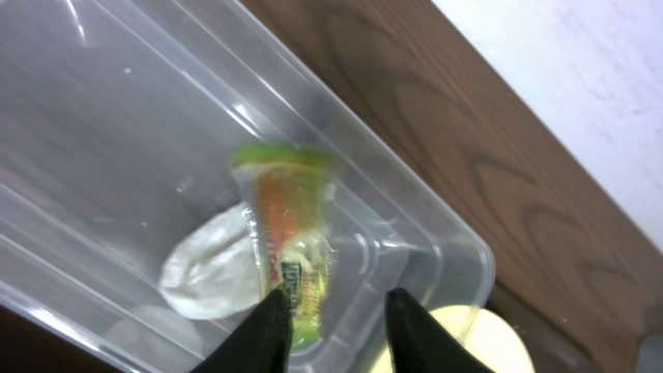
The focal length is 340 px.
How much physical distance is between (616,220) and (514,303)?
0.208 meters

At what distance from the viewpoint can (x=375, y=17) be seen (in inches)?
11.65

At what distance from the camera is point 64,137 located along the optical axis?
19.6 cm

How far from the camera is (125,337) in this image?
0.654 feet

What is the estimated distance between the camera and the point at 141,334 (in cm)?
20.3

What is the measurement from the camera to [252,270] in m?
0.206

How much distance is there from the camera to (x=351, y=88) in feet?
0.914

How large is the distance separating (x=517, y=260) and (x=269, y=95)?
0.283 m

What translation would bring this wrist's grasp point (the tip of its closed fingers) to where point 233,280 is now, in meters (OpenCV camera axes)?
(-0.059, 0.021, 0.104)

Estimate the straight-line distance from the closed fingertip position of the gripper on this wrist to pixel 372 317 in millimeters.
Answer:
175

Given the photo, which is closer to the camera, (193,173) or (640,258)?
(193,173)

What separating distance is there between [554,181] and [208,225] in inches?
14.28

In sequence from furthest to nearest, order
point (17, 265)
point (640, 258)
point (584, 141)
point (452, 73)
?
point (640, 258)
point (584, 141)
point (452, 73)
point (17, 265)

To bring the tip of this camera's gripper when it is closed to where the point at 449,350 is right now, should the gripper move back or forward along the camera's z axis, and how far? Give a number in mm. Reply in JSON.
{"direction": "back", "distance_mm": 35}

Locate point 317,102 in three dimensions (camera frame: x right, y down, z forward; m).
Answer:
(-0.013, -0.067, 0.265)

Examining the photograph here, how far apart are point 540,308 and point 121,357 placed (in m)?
0.365

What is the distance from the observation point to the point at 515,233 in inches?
13.25

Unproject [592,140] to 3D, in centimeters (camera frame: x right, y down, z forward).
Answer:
(27.3, -5.0, 35.3)

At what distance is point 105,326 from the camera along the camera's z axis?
0.196 meters

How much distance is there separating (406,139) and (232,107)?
0.148m

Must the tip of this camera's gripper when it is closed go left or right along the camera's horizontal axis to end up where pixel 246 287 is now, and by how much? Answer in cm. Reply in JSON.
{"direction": "left", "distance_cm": 5.3}

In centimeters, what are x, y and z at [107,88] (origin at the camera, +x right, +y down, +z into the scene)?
(-14.1, -6.2, 20.7)

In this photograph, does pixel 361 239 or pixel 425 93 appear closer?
pixel 361 239

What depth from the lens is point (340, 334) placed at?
245mm

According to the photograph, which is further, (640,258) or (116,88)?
(640,258)

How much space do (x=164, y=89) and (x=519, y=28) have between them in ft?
0.972

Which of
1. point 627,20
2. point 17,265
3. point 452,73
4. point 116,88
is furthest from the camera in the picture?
point 452,73
